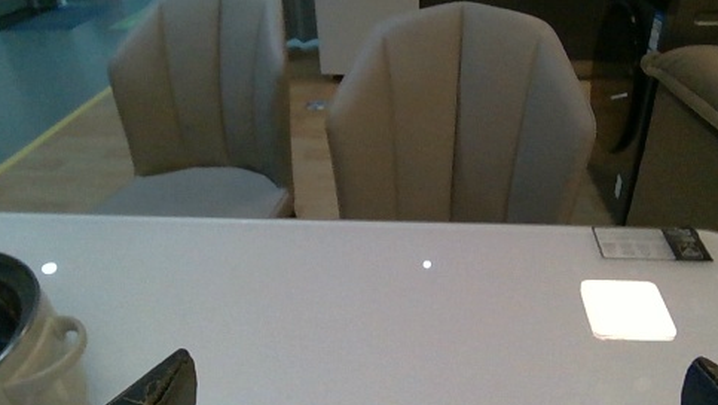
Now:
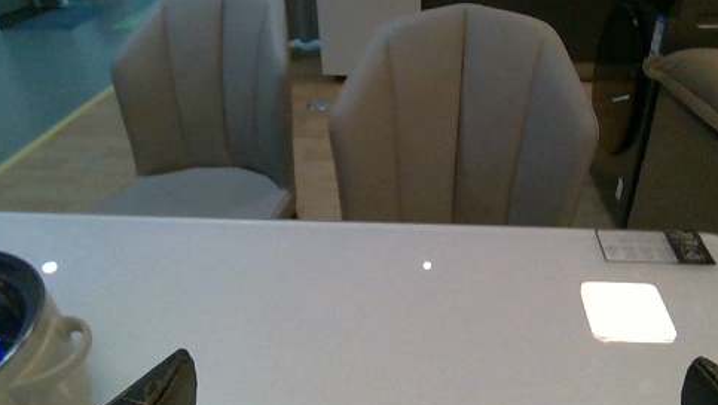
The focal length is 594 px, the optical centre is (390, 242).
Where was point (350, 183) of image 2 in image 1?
[347, 182]
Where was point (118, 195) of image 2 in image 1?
[116, 195]
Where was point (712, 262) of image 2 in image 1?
[710, 259]
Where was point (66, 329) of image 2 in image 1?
[61, 329]
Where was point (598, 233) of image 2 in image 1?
[595, 230]
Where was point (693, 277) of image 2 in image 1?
[691, 274]
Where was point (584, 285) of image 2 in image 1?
[584, 283]
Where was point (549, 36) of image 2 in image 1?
[546, 34]
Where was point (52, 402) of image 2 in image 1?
[48, 402]
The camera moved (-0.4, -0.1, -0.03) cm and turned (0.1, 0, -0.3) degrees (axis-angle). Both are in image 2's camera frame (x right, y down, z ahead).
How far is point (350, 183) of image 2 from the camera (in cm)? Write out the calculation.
Match in image 1: (347, 182)
Lens distortion: small
Without the rotation = (347, 182) rotated by (-0.1, 0, 0.3) degrees = (347, 183)
Shift in x = 347 - 350 = -3 px, too small to triangulate
Depth: about 102.5 cm
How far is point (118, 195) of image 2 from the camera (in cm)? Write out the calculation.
Match in image 1: (116, 195)
Lens distortion: small
Without the rotation = (116, 195) rotated by (-0.1, 0, 0.3) degrees = (116, 195)
Shift in x = 116 - 118 = -2 px, too small to triangulate
Depth: about 148.9 cm
